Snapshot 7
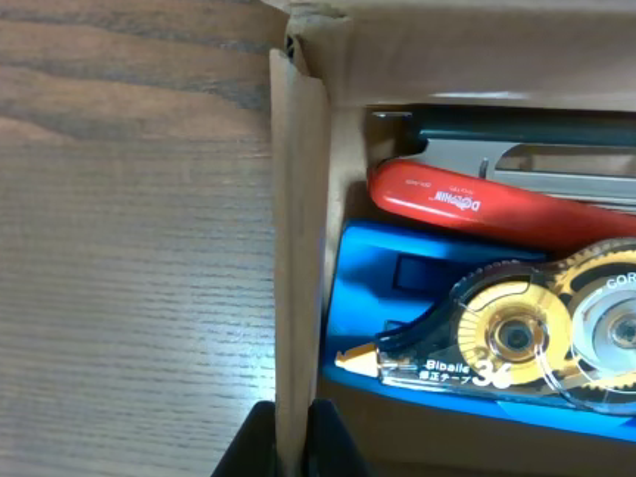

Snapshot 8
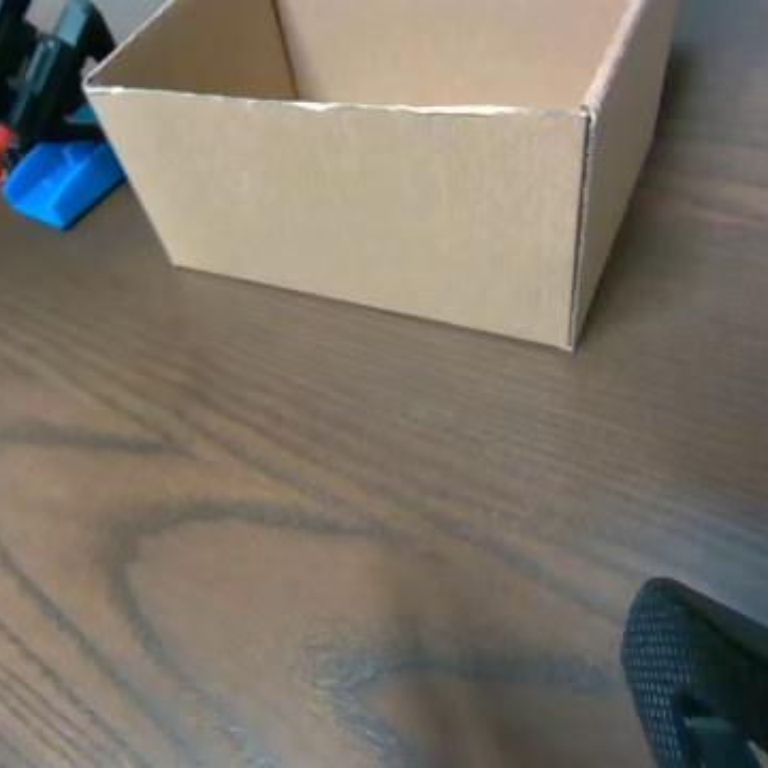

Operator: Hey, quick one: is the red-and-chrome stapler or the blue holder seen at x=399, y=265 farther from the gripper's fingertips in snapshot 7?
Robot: the red-and-chrome stapler
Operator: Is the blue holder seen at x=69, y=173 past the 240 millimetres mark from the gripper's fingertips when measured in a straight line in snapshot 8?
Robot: yes
